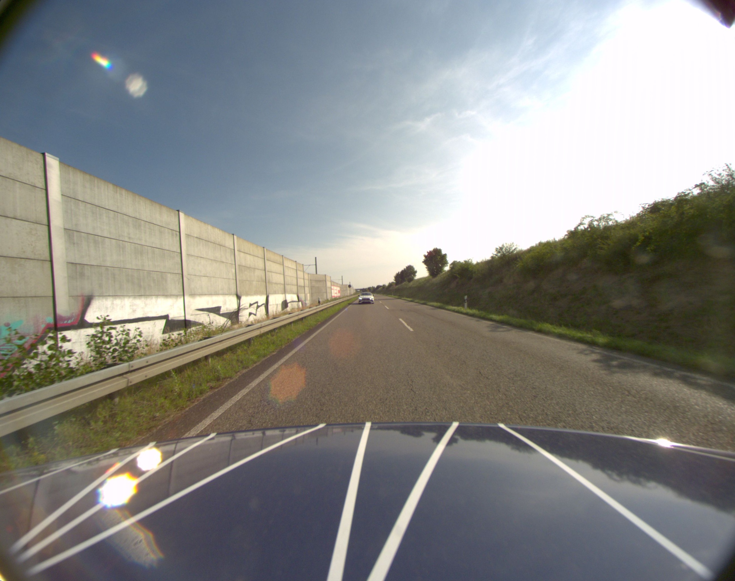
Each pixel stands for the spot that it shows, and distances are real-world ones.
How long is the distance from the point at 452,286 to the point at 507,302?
16034 mm

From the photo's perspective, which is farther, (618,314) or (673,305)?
(618,314)

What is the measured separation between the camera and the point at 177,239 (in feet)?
40.0

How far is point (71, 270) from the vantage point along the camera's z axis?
305 inches

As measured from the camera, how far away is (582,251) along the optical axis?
14.3 metres

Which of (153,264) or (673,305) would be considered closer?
(673,305)

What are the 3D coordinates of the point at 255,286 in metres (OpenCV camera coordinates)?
(-8.84, -0.54, 20.15)

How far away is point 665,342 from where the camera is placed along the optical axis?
7140 mm

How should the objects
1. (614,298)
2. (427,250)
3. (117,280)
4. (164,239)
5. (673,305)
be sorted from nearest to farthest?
(673,305), (117,280), (614,298), (164,239), (427,250)

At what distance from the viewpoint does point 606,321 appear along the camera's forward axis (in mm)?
9156

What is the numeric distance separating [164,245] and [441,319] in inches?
524

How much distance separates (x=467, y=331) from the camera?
30.8 feet

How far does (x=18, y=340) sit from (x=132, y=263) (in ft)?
13.3

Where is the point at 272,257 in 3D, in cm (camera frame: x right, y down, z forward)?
(-901, -341, 2424)

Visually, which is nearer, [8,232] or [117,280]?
[8,232]

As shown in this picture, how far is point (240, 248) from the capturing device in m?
18.1

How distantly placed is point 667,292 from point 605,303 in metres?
1.82

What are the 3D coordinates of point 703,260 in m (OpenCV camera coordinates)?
(11.27, -1.10, 8.69)

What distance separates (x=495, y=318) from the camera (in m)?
11.7

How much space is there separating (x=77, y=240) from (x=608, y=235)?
74.8 feet

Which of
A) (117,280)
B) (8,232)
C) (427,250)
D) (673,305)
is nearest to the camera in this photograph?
(8,232)

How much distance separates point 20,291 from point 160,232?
17.4 feet

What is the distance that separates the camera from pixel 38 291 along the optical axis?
6.98 meters
